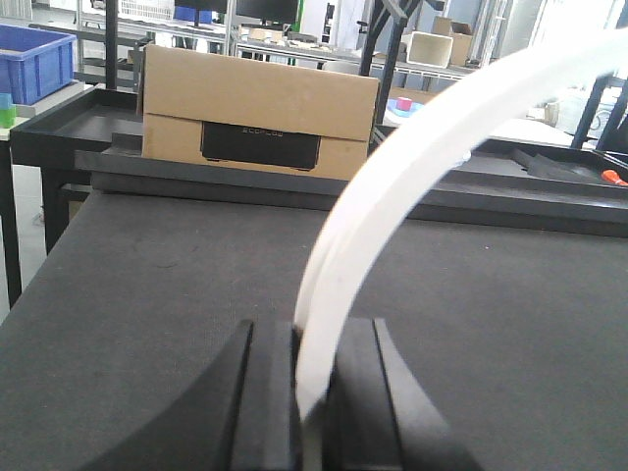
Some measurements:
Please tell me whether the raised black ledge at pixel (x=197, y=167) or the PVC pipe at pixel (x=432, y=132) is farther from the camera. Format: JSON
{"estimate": "raised black ledge"}
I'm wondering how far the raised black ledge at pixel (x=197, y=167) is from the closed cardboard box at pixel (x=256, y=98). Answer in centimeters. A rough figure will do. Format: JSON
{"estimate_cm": 17}
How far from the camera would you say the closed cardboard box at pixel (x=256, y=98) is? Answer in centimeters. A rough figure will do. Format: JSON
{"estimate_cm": 93}
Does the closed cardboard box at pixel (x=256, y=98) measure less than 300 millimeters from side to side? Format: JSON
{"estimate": true}
